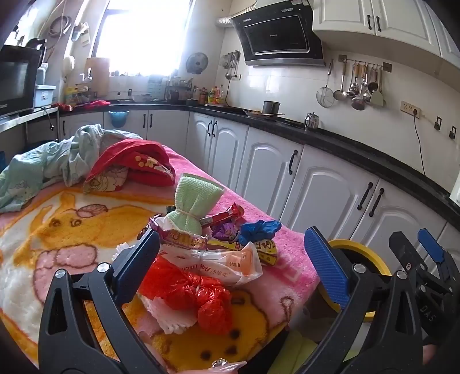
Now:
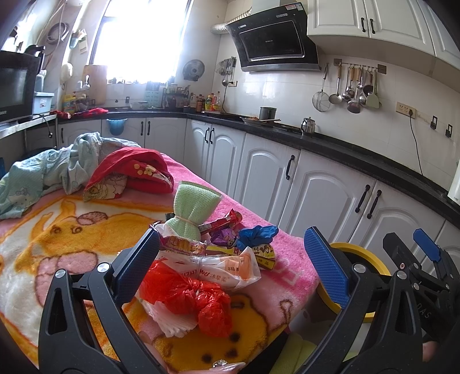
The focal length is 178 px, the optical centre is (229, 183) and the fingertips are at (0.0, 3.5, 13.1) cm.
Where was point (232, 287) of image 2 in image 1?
[233, 283]
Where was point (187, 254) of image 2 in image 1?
[188, 249]
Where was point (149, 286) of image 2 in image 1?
[148, 280]
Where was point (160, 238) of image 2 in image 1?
[160, 232]
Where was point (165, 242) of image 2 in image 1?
[165, 235]
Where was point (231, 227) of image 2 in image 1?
[232, 222]
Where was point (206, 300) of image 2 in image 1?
[206, 296]
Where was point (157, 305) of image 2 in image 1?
[156, 300]
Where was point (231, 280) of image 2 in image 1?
[232, 276]
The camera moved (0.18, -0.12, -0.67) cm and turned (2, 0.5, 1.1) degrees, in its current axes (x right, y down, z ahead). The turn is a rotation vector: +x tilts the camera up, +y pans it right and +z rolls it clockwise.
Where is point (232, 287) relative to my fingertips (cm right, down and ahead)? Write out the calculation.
Same point in image 1: (233, 283)
Lens distortion: too large to triangulate
Depth by eye ≈ 20.5 cm
Right of the camera ≈ 0.3 cm
Down from the camera ≈ 13.7 cm
From the fingertips = (right, down, depth) − fingertips = (0.3, 13.7, 20.5) − (0.0, 3.5, 13.1) = (0.3, 10.2, 7.4) cm
Between the fingers? no
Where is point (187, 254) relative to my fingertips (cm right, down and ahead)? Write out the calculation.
Same point in image 1: (188, 249)
Lens distortion: small
Without the rotation = (188, 249) rotated by (-2, -0.5, -1.1) degrees = (187, 257)
Disparity in y = 257 − 254 = 3 px, too small to triangulate
Depth by eye ≈ 22.0 cm
Right of the camera ≈ -5.6 cm
Down from the camera ≈ 9.6 cm
From the fingertips = (right, down, depth) − fingertips = (-5.6, 9.6, 22.0) − (0.0, 3.5, 13.1) = (-5.6, 6.1, 8.9) cm
Between the fingers? no
